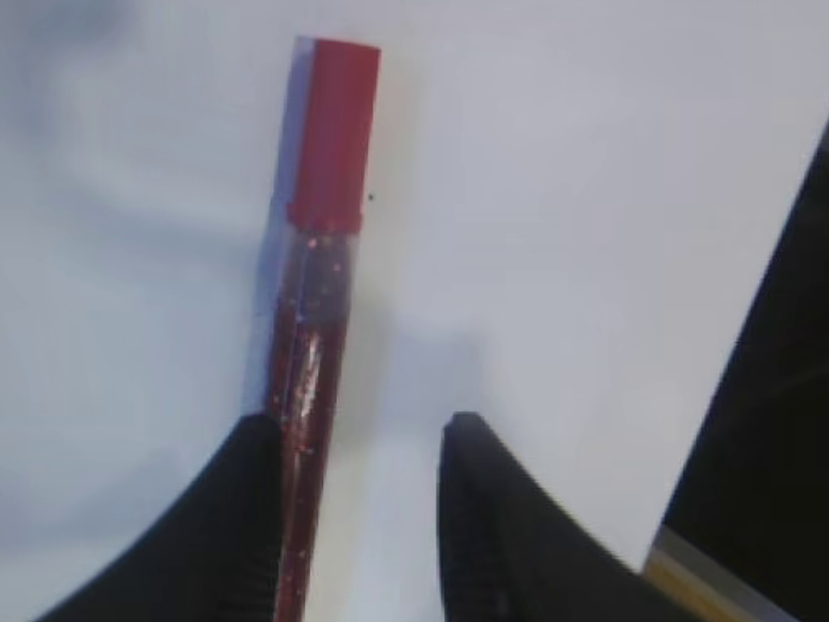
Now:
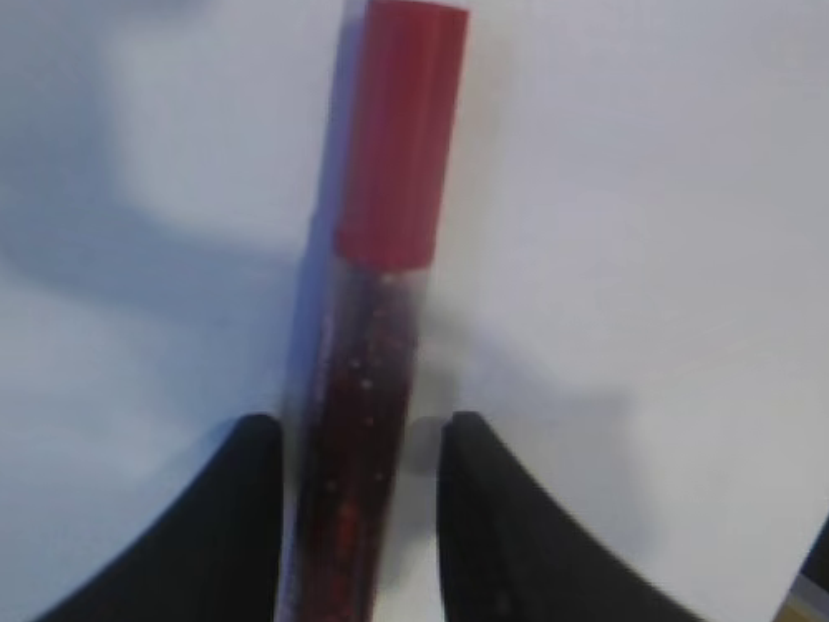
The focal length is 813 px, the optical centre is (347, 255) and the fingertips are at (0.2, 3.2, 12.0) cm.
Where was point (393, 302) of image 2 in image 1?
[333, 261]
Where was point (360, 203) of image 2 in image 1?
[306, 185]
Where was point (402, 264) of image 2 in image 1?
[338, 229]
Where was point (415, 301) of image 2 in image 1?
[346, 264]
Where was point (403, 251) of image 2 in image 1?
[339, 219]
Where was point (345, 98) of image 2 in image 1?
[295, 111]
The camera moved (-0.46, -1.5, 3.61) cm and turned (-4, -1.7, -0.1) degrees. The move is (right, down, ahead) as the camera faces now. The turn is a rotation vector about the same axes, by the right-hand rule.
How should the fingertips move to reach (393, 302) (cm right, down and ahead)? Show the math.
Same point in image 1: (333, 261)
Lens distortion: small
Corrected for the turn = (333, 261) rotated by (4, 1.7, 0.1) degrees = (357, 204)
Shift in y = 204 - 302 = -98 px
Pixels from centre = 204 - 255 = -51 px
Depth = (focal length * move down - pixels from centre * move ahead) / shift = (813 * (-1.5) - (-51) * 3.61) / (-98) = (-1219.5 - (-184.11)) / (-98) = -1035.39 / (-98) = 10.6 cm
Right of the camera = (x - centre x) * depth / focal length = (393 - 347) * 10.6 / 813 = 0.6 cm
Down from the camera = (y - centre y) * depth / focal length = (302 - 255) * 10.6 / 813 = 0.6 cm
Offset = (right, down, depth) - fingertips = (0.6, 0.6, 10.6) - (0.2, 3.2, 12.0) = (0.4, -2.6, -1.4) cm
If I closed now, would that point be between the fingertips? no
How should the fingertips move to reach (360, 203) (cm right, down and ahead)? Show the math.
Same point in image 1: (306, 185)
Lens distortion: small
Corrected for the turn = (306, 185) rotated by (4, 1.7, 0.1) degrees = (330, 127)
Shift in y = 127 - 203 = -76 px
Pixels from centre = 127 - 255 = -128 px
Depth = (focal length * move down - pixels from centre * move ahead) / shift = (813 * (-1.5) - (-128) * 3.61) / (-76) = (-1219.5 - (-462.08)) / (-76) = -757.42 / (-76) = 10.0 cm
Right of the camera = (x - centre x) * depth / focal length = (360 - 347) * 10.0 / 813 = 0.2 cm
Down from the camera = (y - centre y) * depth / focal length = (203 - 255) * 10.0 / 813 = -0.6 cm
Offset = (right, down, depth) - fingertips = (0.2, -0.6, 10.0) - (0.2, 3.2, 12.0) = (0.0, -3.8, -2.0) cm
If I closed now, would that point be between the fingertips? no
